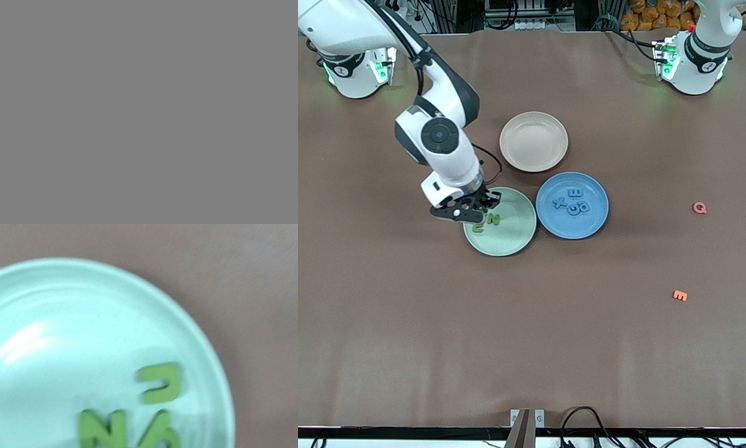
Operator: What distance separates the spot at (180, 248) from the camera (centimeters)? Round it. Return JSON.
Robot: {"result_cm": 22}
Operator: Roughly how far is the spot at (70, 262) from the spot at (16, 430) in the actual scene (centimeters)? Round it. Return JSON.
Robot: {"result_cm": 12}
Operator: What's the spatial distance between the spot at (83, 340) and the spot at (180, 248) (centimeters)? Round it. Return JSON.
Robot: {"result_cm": 8}
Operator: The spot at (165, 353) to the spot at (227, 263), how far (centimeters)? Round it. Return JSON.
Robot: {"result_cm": 7}
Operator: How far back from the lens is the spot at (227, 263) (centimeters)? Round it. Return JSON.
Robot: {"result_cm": 21}
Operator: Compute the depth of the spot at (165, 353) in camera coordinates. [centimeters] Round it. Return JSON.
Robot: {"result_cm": 21}
